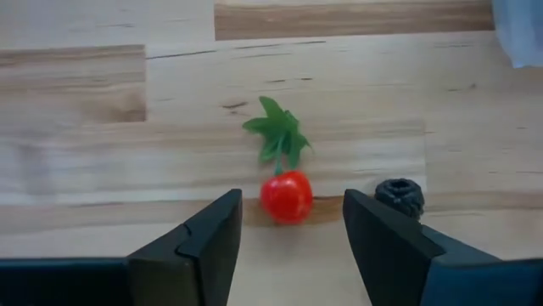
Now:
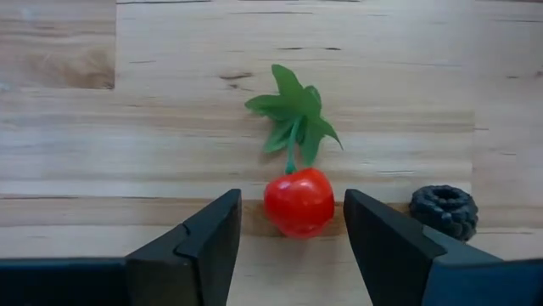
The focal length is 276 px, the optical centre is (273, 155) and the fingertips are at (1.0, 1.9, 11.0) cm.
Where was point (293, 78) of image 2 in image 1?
[275, 105]
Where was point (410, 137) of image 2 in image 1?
[373, 142]
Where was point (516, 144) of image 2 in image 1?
[459, 142]
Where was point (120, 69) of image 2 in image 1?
[149, 106]
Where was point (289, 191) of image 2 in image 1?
[278, 189]
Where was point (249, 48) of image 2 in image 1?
[244, 83]
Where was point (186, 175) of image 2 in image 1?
[201, 182]
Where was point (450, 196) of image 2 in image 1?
[402, 185]
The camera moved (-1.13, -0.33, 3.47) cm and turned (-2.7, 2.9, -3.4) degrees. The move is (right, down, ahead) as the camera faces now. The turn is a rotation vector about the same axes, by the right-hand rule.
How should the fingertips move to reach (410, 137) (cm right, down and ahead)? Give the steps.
In image 1: (373, 142)
Lens distortion: small
Without the rotation = (373, 142) rotated by (2.7, -2.9, 3.4) degrees = (359, 135)
Shift in x = 359 - 410 = -51 px
Pixels from centre = 359 - 273 = 86 px
Depth = (focal length * move right - pixels from centre * move ahead) / shift = (276 * (-1.13) - 86 * 3.47) / (-51) = (-311.88 - 298.42) / (-51) = -610.3 / (-51) = 12.0 cm
Right of the camera = (x - centre x) * depth / focal length = (410 - 273) * 12.0 / 276 = 6.0 cm
Down from the camera = (y - centre y) * depth / focal length = (137 - 155) * 12.0 / 276 = -0.8 cm
Offset = (right, down, depth) - fingertips = (6.0, -0.8, 12.0) - (1.0, 1.9, 11.0) = (5.0, -2.7, 1.0) cm
Between the fingers? no
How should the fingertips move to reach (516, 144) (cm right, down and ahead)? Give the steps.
In image 1: (459, 142)
Lens distortion: small
Without the rotation = (459, 142) rotated by (2.7, -2.9, 3.4) degrees = (441, 140)
Shift in x = 441 - 516 = -75 px
Pixels from centre = 441 - 273 = 168 px
Depth = (focal length * move right - pixels from centre * move ahead) / shift = (276 * (-1.13) - 168 * 3.47) / (-75) = (-311.88 - 582.96) / (-75) = -894.84 / (-75) = 11.9 cm
Right of the camera = (x - centre x) * depth / focal length = (516 - 273) * 11.9 / 276 = 10.5 cm
Down from the camera = (y - centre y) * depth / focal length = (144 - 155) * 11.9 / 276 = -0.5 cm
Offset = (right, down, depth) - fingertips = (10.5, -0.5, 11.9) - (1.0, 1.9, 11.0) = (9.5, -2.4, 0.9) cm
Between the fingers? no
